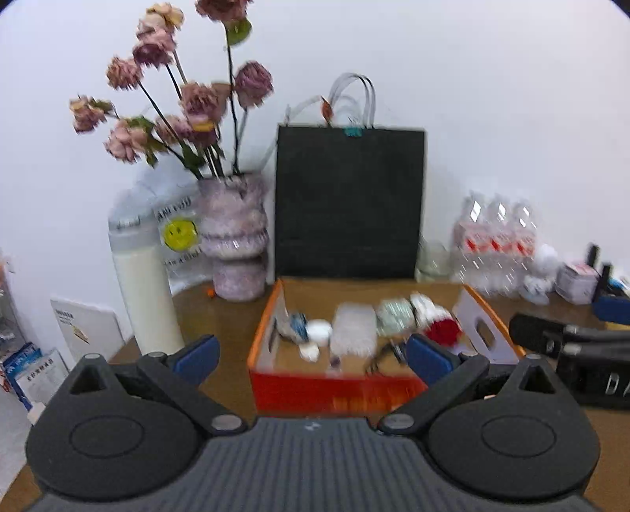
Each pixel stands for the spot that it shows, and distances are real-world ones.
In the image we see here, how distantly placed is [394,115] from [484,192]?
0.817 feet

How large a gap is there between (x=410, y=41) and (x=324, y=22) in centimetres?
17.6

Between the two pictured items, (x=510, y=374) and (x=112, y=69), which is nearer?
(x=510, y=374)

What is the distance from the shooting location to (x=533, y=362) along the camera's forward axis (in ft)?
0.247

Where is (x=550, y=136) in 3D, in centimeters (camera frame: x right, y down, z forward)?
(53.5, -29.1, 45.8)

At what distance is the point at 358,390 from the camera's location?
0.926 ft

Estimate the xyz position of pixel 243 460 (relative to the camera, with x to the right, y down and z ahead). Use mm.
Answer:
(-14, 38, 46)

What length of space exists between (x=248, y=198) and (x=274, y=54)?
307 millimetres

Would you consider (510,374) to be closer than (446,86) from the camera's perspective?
Yes

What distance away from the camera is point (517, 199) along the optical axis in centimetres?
52.9

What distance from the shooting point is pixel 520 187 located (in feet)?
1.702

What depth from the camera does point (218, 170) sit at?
46.6cm

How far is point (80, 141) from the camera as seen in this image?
0.573 m

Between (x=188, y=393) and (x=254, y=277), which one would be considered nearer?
(x=188, y=393)

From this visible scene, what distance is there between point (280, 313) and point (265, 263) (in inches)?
6.98

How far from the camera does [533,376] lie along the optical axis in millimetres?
73

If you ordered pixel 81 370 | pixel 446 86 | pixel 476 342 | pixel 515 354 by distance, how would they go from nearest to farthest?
pixel 81 370, pixel 515 354, pixel 476 342, pixel 446 86

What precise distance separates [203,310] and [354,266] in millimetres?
295

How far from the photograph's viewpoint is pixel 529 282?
0.550 metres

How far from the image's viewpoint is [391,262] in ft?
1.628

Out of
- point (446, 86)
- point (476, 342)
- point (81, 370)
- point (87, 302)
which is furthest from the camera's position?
point (87, 302)

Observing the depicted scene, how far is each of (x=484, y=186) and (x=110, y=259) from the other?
0.978 m

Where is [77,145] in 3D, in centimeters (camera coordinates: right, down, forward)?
(-67.4, -33.7, 57.8)
